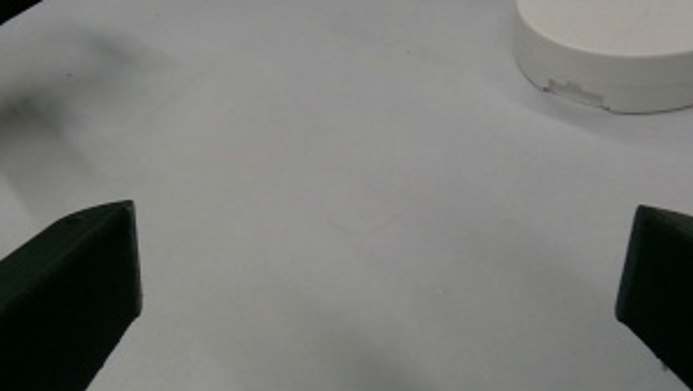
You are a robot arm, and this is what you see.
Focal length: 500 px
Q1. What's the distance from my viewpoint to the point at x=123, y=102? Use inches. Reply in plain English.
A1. Depth: 12.6 inches.

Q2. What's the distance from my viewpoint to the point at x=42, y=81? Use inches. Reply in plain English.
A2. Depth: 14.6 inches.

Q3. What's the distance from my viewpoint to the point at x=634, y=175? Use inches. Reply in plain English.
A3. Depth: 7.5 inches.

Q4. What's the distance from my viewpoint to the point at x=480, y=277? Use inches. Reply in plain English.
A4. Depth: 7.2 inches.

